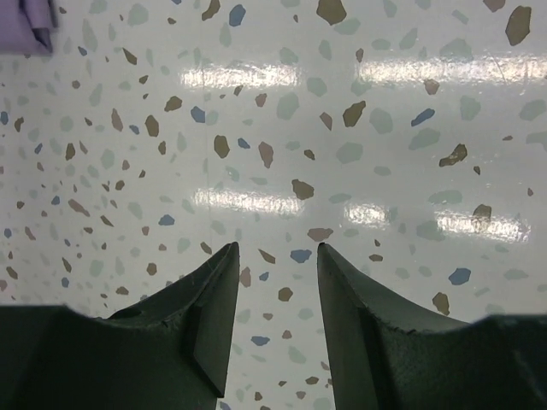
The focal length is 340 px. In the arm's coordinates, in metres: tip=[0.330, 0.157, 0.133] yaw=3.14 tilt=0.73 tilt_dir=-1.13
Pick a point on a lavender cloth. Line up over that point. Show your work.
Lavender cloth: pixel (26, 19)
Going straight down, the gripper lands at: (334, 199)
Offset right in the picture ≈ -0.276 m
Offset up in the picture ≈ 0.149 m
Picture right, in the arm's axes = (cos(yaw), sin(yaw)) = (cos(3.14), sin(3.14)) = (-1.000, 0.002)
Picture up, in the arm's axes = (-sin(yaw), cos(yaw)) = (-0.002, -1.000)
Move = offset right * picture right + offset up * picture up = -0.276 * (-1.000, 0.002) + 0.149 * (-0.002, -1.000) = (0.276, -0.150) m
New position = tip + move = (0.330, 0.157) + (0.276, -0.150) = (0.606, 0.007) m
Distance to move = sqrt(0.276^2 + (-0.150)^2) = 0.314 m
Lined up before the move (within 0.02 m)? 0.314 >= 0.02, so no
